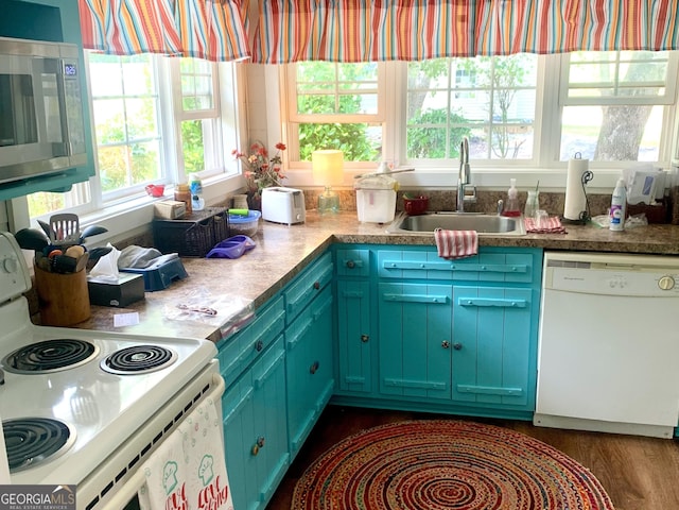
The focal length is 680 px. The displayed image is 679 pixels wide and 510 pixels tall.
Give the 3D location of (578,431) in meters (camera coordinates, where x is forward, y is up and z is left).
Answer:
(3.16, -0.82, -1.11)

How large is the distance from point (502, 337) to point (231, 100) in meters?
1.83

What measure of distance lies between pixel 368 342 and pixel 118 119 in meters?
1.51

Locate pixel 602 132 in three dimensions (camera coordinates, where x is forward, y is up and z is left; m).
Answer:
(3.47, 0.63, -1.34)

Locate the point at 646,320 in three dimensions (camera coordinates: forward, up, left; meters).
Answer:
(2.91, -0.28, -1.32)

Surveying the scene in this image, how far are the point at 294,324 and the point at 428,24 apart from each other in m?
1.63

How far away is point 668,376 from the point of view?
296cm

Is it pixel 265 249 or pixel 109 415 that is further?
pixel 265 249

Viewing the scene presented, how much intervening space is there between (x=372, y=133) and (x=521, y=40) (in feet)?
3.05

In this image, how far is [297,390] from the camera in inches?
107

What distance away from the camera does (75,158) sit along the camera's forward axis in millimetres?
1789

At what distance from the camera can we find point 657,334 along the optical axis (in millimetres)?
2912

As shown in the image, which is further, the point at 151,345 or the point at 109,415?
the point at 151,345

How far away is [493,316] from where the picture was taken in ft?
10.2

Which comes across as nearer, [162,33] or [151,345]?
[151,345]

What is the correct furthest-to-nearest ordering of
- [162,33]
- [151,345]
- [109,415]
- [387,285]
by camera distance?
[387,285], [162,33], [151,345], [109,415]

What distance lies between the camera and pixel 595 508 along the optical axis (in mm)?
2600

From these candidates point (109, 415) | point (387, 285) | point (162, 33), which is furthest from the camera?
point (387, 285)

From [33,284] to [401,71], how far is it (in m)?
2.25

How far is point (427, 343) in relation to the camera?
10.5ft

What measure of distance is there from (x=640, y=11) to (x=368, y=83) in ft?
4.42

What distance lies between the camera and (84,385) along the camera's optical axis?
1560mm

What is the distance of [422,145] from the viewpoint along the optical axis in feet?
12.0
